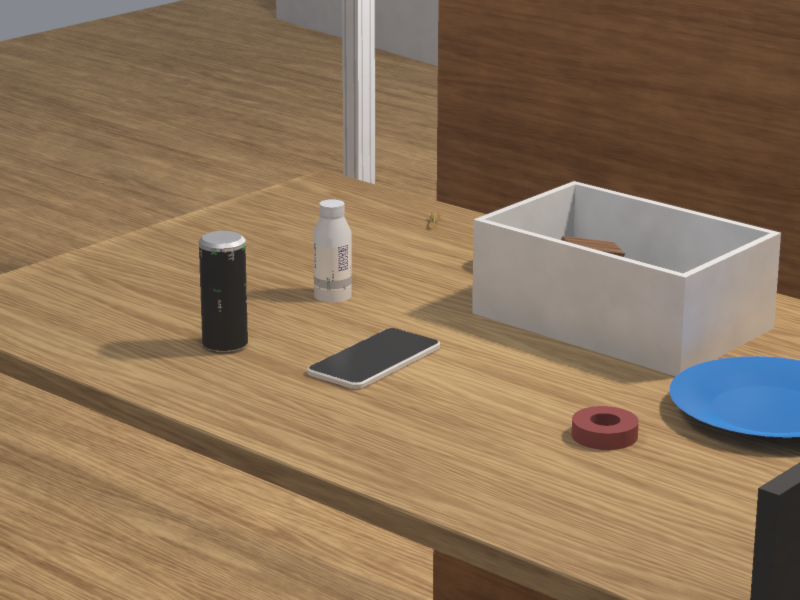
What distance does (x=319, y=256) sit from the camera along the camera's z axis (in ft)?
8.23

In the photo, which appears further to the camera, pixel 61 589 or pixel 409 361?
pixel 61 589

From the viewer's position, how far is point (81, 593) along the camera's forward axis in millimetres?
3593

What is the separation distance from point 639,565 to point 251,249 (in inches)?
37.86

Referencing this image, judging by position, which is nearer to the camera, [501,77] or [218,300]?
[218,300]

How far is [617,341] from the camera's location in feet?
7.72

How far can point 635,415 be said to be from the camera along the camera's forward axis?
216.5 centimetres

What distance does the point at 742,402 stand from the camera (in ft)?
7.33

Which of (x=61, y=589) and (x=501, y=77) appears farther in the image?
(x=61, y=589)

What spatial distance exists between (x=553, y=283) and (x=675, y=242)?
0.20m

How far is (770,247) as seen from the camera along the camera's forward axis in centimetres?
239.5

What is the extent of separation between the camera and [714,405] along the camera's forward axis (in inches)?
87.65

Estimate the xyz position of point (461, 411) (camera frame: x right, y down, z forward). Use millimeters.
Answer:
(66, 120, 2220)

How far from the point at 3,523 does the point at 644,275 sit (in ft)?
6.22

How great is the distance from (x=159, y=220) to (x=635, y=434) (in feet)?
11.40

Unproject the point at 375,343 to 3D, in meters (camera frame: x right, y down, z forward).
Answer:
(-0.028, 0.050, 2.379)

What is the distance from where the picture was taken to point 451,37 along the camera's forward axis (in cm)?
316.6

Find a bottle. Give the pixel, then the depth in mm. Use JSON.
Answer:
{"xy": [332, 254], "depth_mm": 2502}
